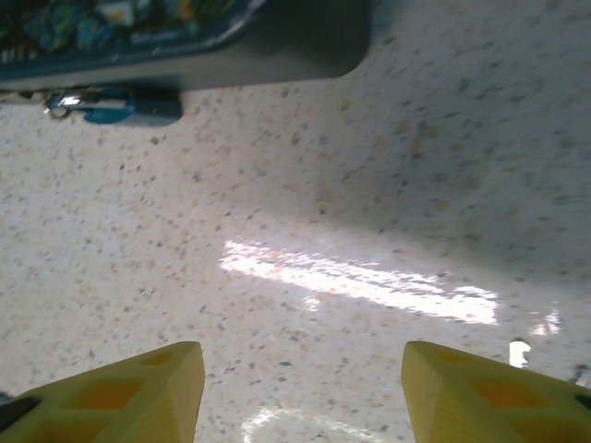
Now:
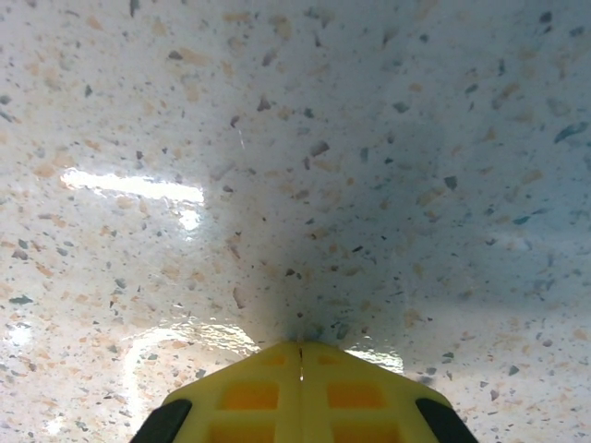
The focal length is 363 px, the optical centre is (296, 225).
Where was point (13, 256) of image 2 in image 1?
[290, 338]
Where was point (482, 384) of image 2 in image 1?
out of view
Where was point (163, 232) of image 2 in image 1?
[376, 334]
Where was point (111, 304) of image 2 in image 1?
[336, 372]
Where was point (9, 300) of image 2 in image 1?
[280, 363]
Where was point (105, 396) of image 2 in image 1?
[317, 434]
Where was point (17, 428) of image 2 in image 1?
out of view
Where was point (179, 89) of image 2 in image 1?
[397, 265]
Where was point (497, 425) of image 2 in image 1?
out of view
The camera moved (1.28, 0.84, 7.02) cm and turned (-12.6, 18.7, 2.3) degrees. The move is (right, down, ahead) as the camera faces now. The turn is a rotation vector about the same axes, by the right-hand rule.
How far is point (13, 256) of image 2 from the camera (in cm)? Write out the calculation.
Same point in image 1: (290, 338)
Lens distortion: small
With the camera's turn undone = (290, 338) rotated by (12.6, -18.7, -2.3) degrees = (172, 261)
Disparity in x = 172 - 13 = 159 px
Pixels from centre = 172 - 296 = -124 px
Depth = (focal length * move right - pixels from centre * move ahead) / disparity = (363 * 1.28 - (-124) * 7.02) / 159 = (464.64 - (-870.48)) / 159 = 1335.12 / 159 = 8.4 cm
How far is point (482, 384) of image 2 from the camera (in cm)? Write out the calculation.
Same point in image 1: out of view, so can't triangulate
Depth ~ 9.7 cm
